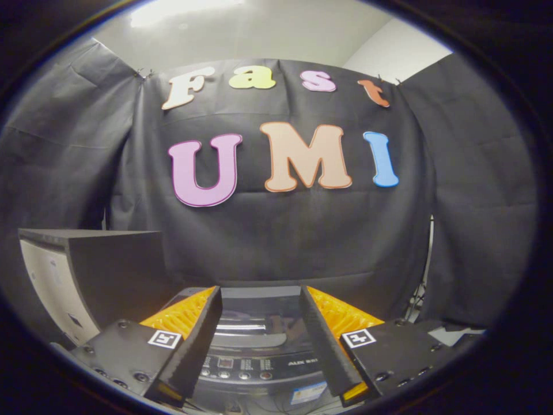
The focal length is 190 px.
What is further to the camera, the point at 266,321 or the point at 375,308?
the point at 375,308

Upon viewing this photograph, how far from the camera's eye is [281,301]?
1.382ft

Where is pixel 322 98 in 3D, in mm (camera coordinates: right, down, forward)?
(211, -556, 695)

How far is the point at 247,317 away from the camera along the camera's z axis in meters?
0.346

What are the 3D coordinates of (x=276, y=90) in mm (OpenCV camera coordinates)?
(8, -597, 684)

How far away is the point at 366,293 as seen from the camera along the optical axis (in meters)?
0.646

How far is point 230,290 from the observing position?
485 millimetres

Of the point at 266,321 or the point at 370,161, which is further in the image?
the point at 370,161

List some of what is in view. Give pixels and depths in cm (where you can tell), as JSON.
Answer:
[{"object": "control panel", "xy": [243, 365]}, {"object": "blue-and-white sticker", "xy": [308, 393]}, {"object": "pale ceiling", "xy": [250, 29]}, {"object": "washing machine", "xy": [261, 346], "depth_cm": 24.8}, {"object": "dark glossy lid", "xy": [253, 323], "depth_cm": 32.2}, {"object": "tall box-like cabinet", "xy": [82, 282]}]

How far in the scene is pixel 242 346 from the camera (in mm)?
245

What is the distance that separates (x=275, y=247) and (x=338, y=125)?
0.604 metres

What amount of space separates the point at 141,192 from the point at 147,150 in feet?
0.680

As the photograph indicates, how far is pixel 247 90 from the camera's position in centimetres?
67.8

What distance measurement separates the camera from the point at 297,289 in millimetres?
494

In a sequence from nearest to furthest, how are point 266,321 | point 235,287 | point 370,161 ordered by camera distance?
1. point 266,321
2. point 235,287
3. point 370,161

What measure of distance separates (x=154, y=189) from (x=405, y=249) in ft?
3.622

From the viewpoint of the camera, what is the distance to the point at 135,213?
1.992ft

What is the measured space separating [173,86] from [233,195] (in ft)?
2.495
